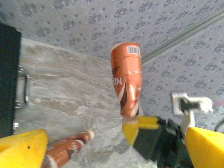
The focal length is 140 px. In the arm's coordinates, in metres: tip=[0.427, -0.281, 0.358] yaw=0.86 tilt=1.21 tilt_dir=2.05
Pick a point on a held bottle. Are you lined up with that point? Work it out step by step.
Held bottle: at (126, 82)
Going straight down, the gripper lands at: (5, 164)
Gap right in the picture: about 0.084 m
Gap up in the picture: about 0.116 m
Picture right, in the arm's axes = (cos(yaw), sin(yaw)) = (cos(0.86), sin(0.86)) = (0.652, 0.758)
Picture up, in the arm's axes = (-sin(yaw), cos(yaw)) = (-0.758, 0.652)
Move = gap right * picture right + gap up * picture up = 0.084 * (0.652, 0.758) + 0.116 * (-0.758, 0.652) = (-0.033, 0.139) m
Target = tip + move = (0.427, -0.281) + (-0.033, 0.139) = (0.394, -0.142) m
Length of the move = sqrt((-0.033)^2 + 0.139^2) = 0.143 m
Lined up (within 0.02 m)? 0.143 >= 0.02, so no
